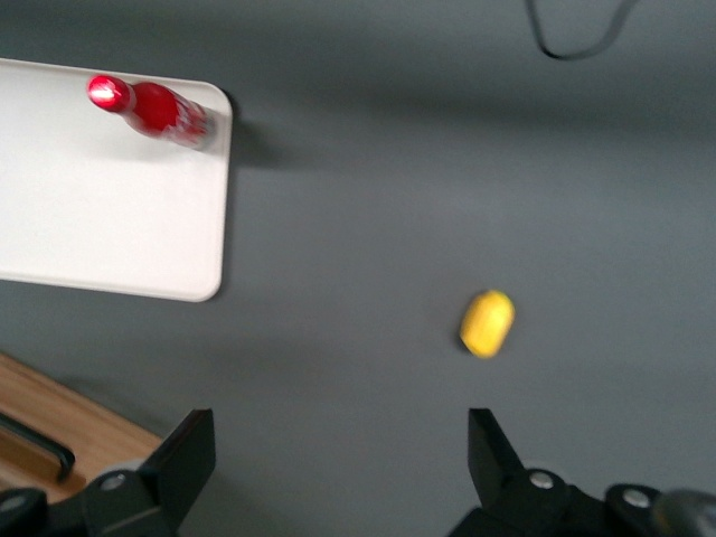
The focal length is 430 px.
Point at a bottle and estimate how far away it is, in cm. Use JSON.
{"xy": [158, 112], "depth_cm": 39.8}
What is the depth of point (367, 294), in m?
0.55
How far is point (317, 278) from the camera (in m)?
0.55
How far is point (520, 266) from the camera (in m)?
0.55
